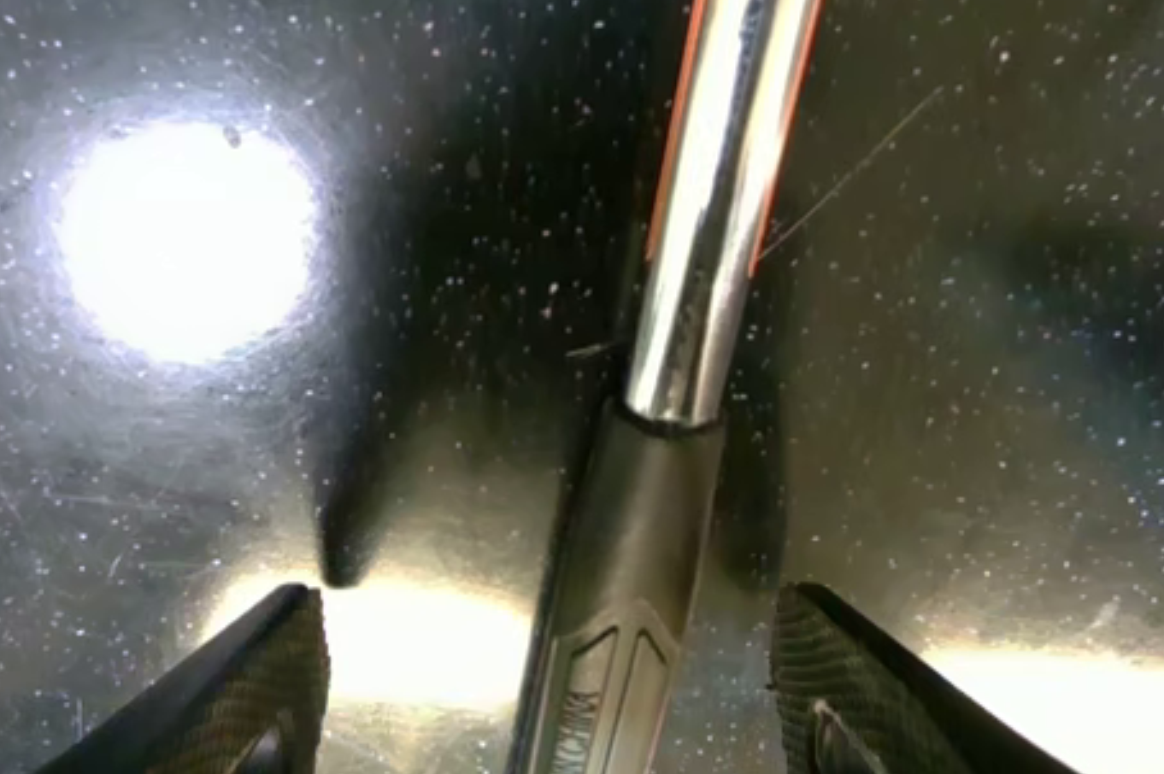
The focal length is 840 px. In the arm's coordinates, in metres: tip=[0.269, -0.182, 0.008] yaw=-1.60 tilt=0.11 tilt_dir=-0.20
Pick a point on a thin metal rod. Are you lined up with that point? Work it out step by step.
Thin metal rod: pixel (698, 247)
Spot straight below the gripper: (551, 598)
Offset right in the picture ~ 0.013 m
Offset up in the picture ~ 0.044 m
Picture right, in the arm's axes = (cos(yaw), sin(yaw)) = (cos(-1.60), sin(-1.60)) = (-0.029, -1.000)
Picture up, in the arm's axes = (-sin(yaw), cos(yaw)) = (1.000, -0.029)
Move = offset right * picture right + offset up * picture up = 0.013 * (-0.029, -1.000) + 0.044 * (1.000, -0.029) = (0.044, -0.014) m
New position = tip + move = (0.269, -0.182) + (0.044, -0.014) = (0.313, -0.196) m
Distance to move = sqrt(0.044**2 + (-0.014)**2) = 0.046 m
Lined up (within 0.02 m)? 0.046 >= 0.02, so no
